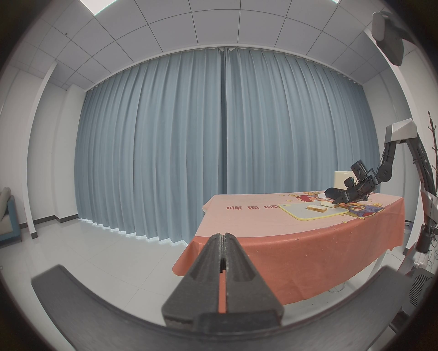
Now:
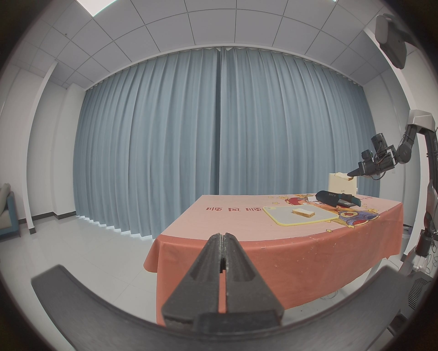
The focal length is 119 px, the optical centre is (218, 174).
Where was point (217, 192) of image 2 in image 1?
[225, 192]
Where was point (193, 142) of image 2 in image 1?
[200, 142]
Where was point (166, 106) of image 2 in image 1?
[171, 106]
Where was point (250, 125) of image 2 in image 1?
[255, 125]
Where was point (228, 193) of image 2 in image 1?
[236, 192]
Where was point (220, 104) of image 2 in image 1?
[226, 104]
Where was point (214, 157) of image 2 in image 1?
[221, 157]
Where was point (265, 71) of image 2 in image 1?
[269, 72]
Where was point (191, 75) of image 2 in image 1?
[195, 75]
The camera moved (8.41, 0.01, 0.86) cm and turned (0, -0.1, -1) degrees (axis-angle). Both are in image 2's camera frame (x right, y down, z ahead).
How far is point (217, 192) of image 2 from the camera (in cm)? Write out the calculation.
Same point in image 1: (225, 192)
Lens distortion: small
Without the rotation = (225, 192) rotated by (0, 0.1, 1) degrees = (225, 192)
Shift in x = 225 − 217 = 8 px, too small to triangulate
Depth by eye ≈ 131.9 cm
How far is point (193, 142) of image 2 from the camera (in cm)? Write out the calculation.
Same point in image 1: (200, 142)
Lens distortion: small
Without the rotation = (200, 142) rotated by (0, 0.1, 1) degrees = (201, 142)
Shift in x = 201 − 193 = 8 px, too small to triangulate
Depth by eye ≈ 130.2 cm
